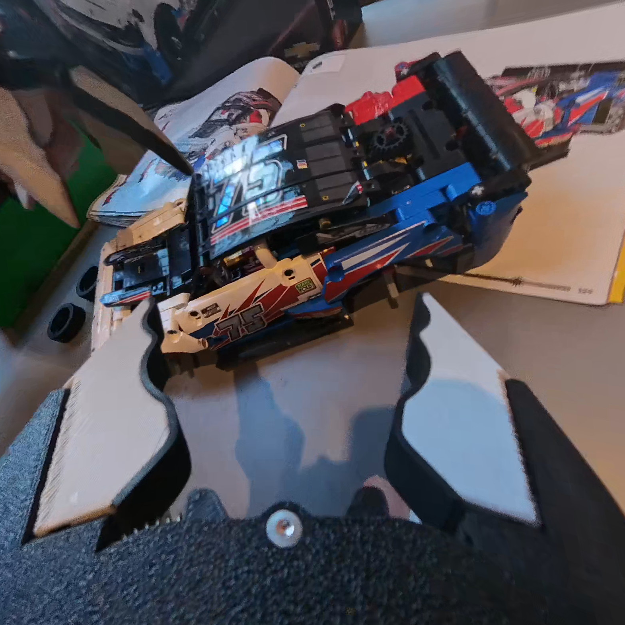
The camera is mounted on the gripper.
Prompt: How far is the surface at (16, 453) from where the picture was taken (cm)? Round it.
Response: Close to 6 cm.

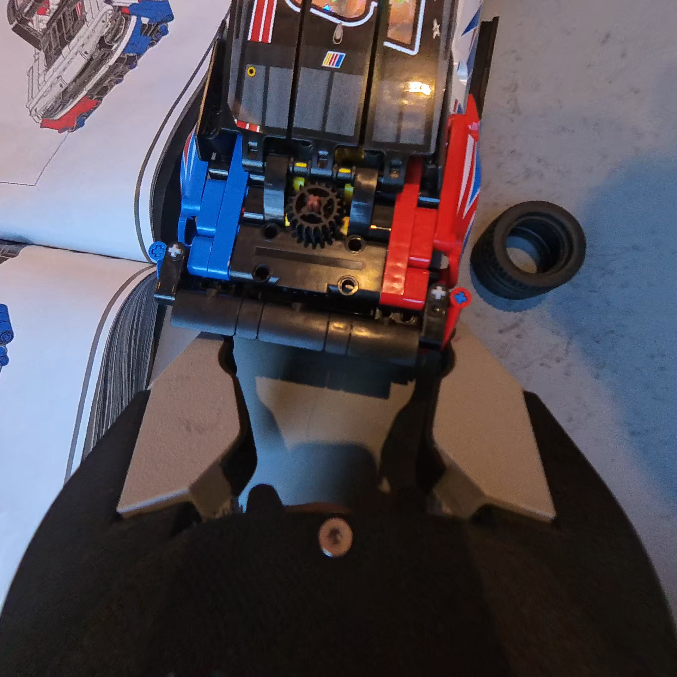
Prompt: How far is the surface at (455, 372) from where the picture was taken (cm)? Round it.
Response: Close to 9 cm.

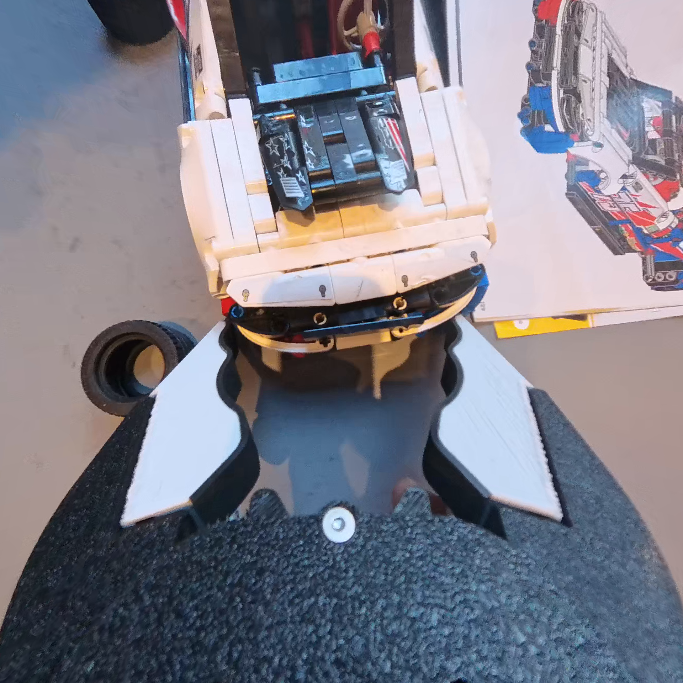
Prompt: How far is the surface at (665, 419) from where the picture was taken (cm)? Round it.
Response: Close to 15 cm.

